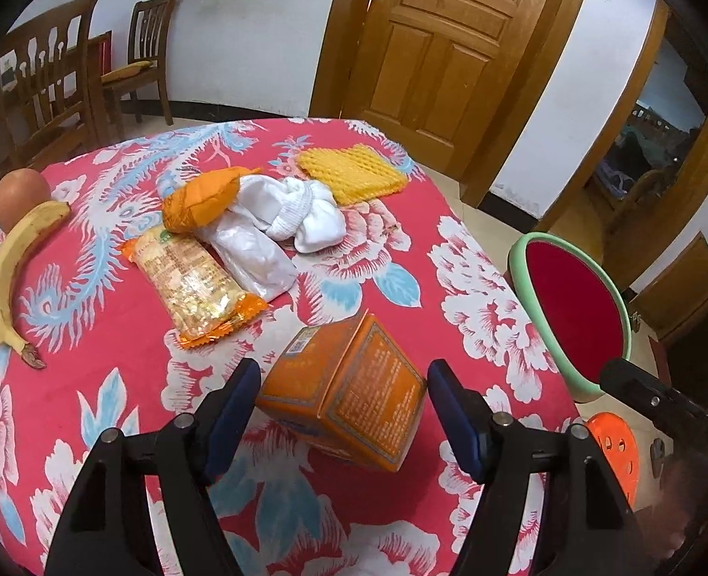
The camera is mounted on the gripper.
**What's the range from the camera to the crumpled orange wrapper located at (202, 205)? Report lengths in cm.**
13.2 cm

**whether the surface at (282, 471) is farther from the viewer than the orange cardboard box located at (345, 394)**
yes

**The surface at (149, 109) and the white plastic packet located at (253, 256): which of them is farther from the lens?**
the surface at (149, 109)

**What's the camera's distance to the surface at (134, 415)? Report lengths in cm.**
10.5 cm

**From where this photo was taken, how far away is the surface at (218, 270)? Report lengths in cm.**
14.8 cm

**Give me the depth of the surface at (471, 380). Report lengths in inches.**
6.6 in

